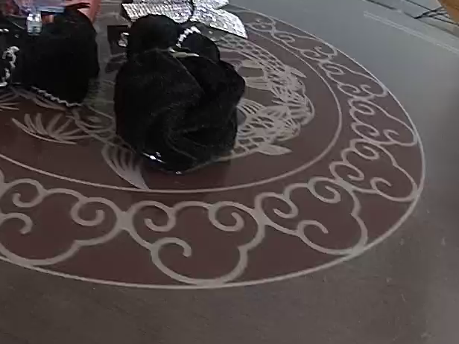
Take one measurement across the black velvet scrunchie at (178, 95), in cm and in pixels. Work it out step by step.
True size ≈ 6.1 cm
Edges: (116, 80), (236, 112)
Apparent size = √((236 − 116)² + (112 − 80)²) = 124 px
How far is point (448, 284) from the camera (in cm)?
19.8
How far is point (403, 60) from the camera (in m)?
0.38
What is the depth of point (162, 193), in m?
0.21
